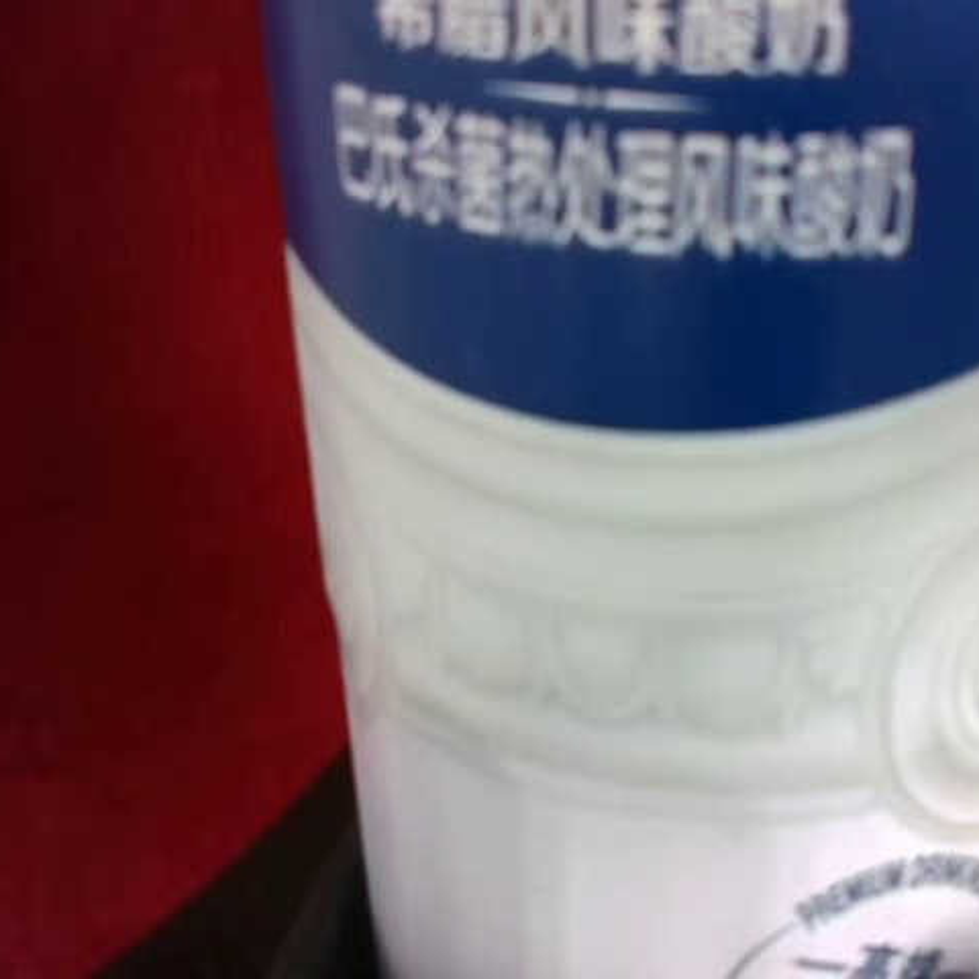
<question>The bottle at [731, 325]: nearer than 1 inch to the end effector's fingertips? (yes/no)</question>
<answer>No.</answer>
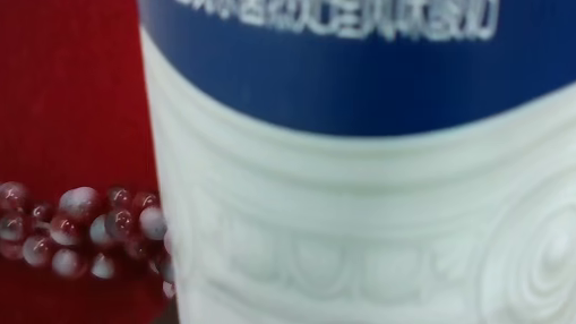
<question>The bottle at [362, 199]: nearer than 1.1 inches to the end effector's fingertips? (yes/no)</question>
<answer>No.</answer>
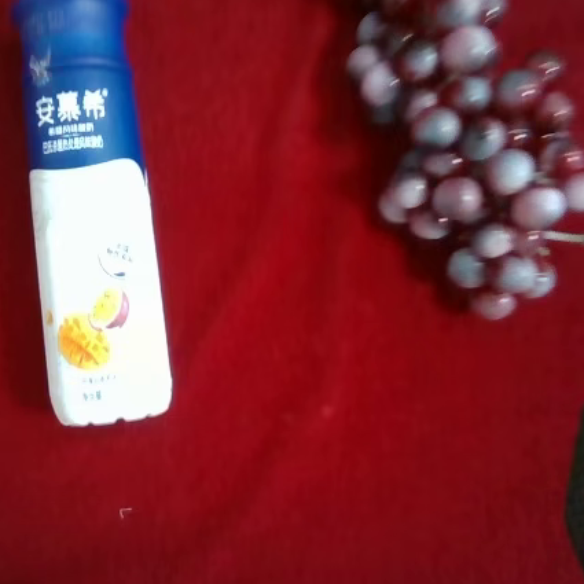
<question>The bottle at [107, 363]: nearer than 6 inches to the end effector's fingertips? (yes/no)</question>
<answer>No.</answer>
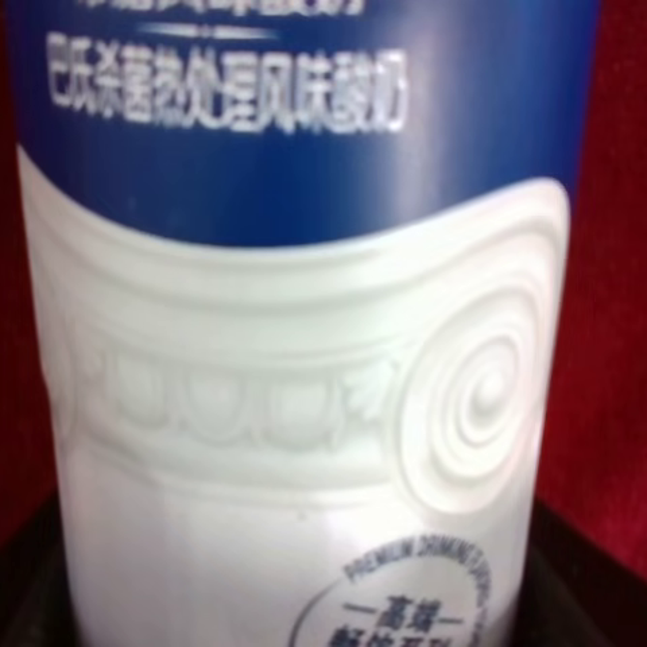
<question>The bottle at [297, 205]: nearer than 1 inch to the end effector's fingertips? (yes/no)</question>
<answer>No.</answer>
